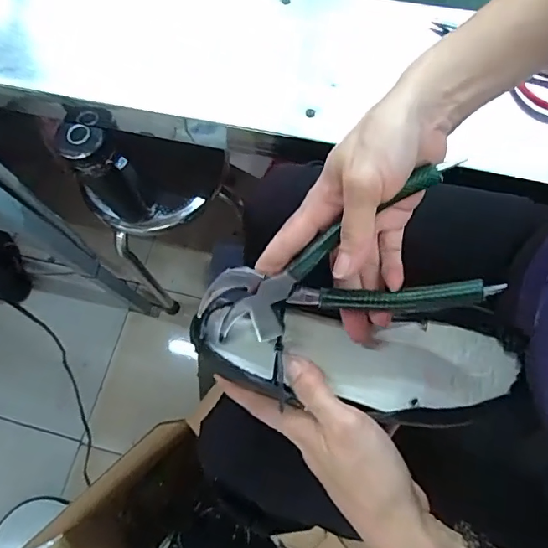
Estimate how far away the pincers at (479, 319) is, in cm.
31.4
